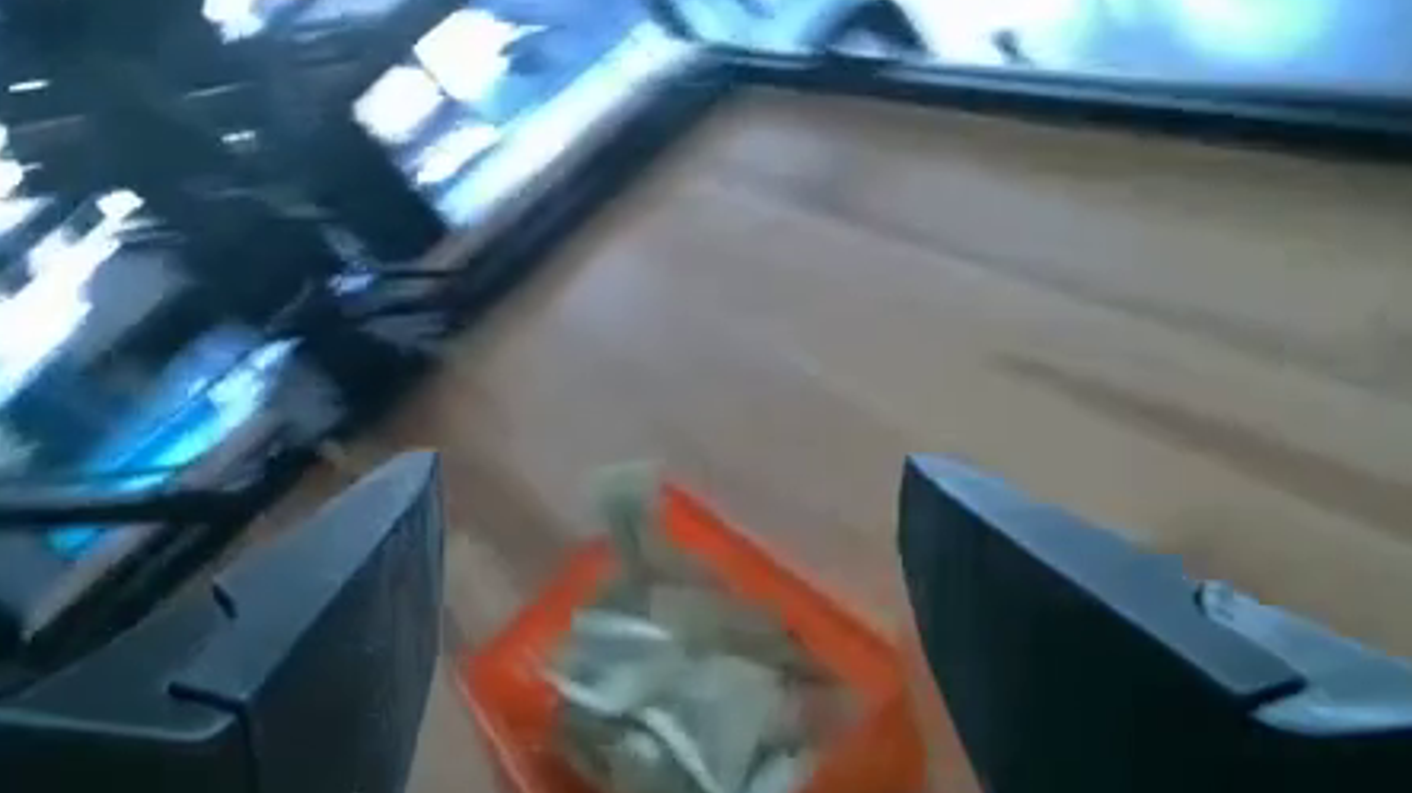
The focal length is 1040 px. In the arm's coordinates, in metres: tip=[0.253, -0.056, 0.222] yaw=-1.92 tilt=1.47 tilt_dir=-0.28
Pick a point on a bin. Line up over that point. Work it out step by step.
Bin: pixel (690, 679)
Where the gripper would land: below the image
Gap right in the image ≈ -0.097 m
Gap up in the image ≈ 0.159 m
Image right, in the arm's axes = (cos(yaw), sin(yaw)) = (cos(-1.92), sin(-1.92)) = (-0.342, -0.940)
Image up, in the arm's axes = (-sin(yaw), cos(yaw)) = (0.940, -0.342)
Move = gap right * image right + gap up * image up = -0.097 * (-0.342, -0.940) + 0.159 * (0.940, -0.342) = (0.183, 0.037) m
New position = tip + move = (0.253, -0.056) + (0.183, 0.037) = (0.436, -0.019) m
Distance to move = sqrt(0.183^2 + 0.037^2) = 0.187 m
Lined up already (within 0.02 m)? 0.187 >= 0.02, so no
